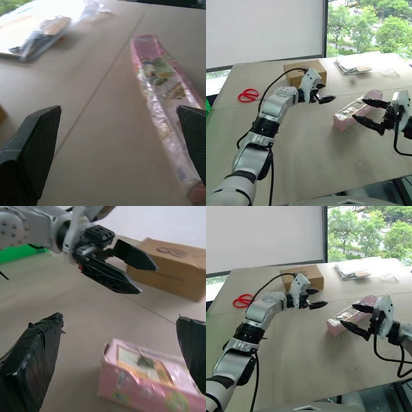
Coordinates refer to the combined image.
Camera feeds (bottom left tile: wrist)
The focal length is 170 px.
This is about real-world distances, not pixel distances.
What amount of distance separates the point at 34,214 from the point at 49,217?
20 mm

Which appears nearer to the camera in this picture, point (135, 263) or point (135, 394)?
point (135, 394)

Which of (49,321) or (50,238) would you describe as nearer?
(49,321)

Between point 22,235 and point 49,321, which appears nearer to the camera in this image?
point 49,321

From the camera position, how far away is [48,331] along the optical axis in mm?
77

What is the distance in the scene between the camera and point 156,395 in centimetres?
19.2

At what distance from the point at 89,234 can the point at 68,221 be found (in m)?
0.048

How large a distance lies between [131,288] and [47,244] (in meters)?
0.146

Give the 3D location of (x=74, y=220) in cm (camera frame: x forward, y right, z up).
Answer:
(21.0, -3.5, 11.1)

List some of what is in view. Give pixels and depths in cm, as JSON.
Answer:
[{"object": "pack", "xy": [146, 378], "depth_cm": 19.0}]

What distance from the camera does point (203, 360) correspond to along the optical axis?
7.4 cm

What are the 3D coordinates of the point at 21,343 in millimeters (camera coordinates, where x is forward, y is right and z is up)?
(64, -31, -13)

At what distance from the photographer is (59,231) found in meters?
0.236

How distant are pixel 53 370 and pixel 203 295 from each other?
41.3cm

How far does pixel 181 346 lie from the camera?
9.6 cm

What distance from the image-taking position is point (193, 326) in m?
0.082

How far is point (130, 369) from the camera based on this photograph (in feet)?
0.641

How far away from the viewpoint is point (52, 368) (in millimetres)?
85
